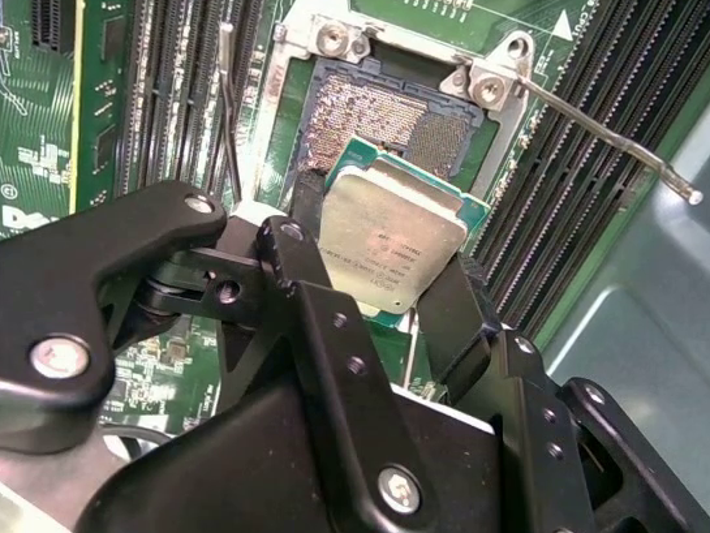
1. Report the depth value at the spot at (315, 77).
146 millimeters
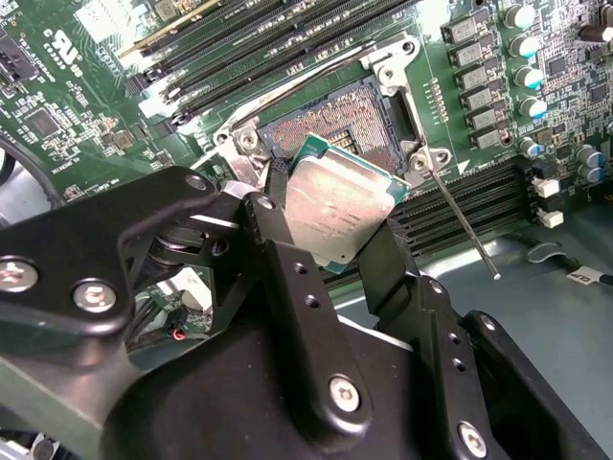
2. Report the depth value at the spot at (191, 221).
109 millimeters
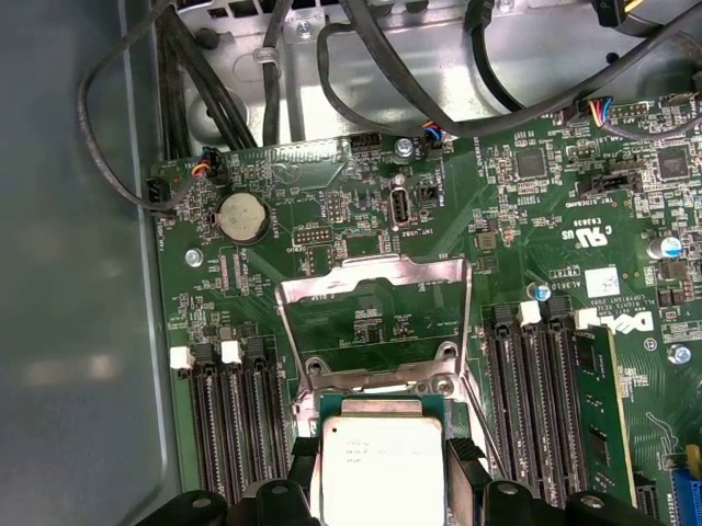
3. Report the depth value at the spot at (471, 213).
181 millimeters
